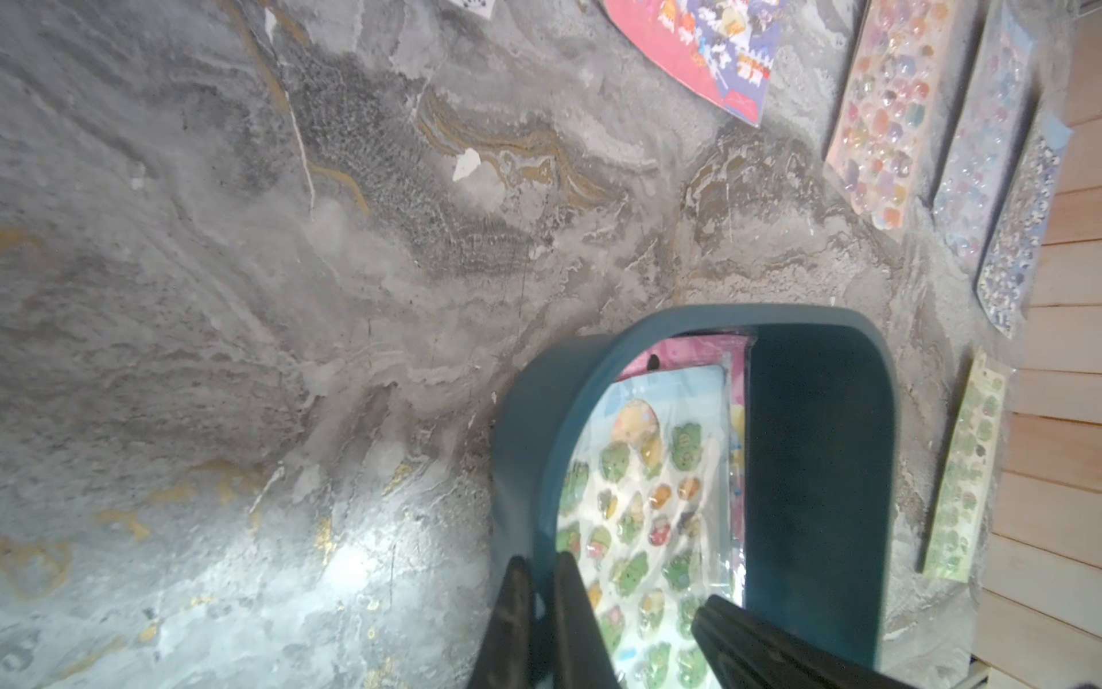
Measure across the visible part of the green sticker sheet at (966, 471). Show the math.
Physical size ≈ 19.5 cm
Endpoints: (945, 577), (990, 359)
Size in pixels = √((990 - 945)² + (577 - 359)²) = 223 px
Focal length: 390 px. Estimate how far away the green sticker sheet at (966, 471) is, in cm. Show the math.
Depth = focal length × physical size / size in pixels = 390 × 19.5 / 223 = 34.1 cm
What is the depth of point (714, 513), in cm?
18.7
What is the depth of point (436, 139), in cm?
13.0
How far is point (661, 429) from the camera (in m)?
0.163
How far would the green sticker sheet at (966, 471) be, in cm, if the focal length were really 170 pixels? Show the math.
Depth = focal length × physical size / size in pixels = 170 × 19.5 / 223 = 14.9 cm
